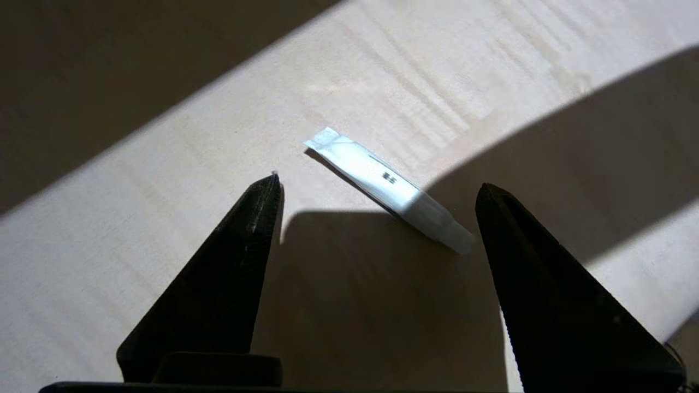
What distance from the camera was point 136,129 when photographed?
0.142 metres

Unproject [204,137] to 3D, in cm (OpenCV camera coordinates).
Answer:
(-5.9, -2.6, 14.4)

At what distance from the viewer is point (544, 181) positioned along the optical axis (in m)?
0.152

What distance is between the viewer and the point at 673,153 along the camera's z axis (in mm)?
159

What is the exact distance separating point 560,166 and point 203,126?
15.2cm

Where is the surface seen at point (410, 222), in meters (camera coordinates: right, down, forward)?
(0.024, 0.008, 0.140)

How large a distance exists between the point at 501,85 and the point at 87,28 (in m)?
0.180

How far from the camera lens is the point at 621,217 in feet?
0.499

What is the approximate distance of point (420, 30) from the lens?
0.160 m

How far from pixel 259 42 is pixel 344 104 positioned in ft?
0.151

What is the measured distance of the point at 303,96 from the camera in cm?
15.0

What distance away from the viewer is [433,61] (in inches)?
6.21

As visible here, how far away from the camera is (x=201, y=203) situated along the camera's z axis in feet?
0.456

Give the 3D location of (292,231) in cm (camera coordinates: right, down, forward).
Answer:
(-2.2, 1.1, 14.0)

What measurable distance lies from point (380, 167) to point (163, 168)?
86 millimetres

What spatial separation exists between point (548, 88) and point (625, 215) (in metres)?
0.065

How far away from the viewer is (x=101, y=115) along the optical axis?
0.142 metres

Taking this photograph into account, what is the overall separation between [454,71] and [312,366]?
136 millimetres
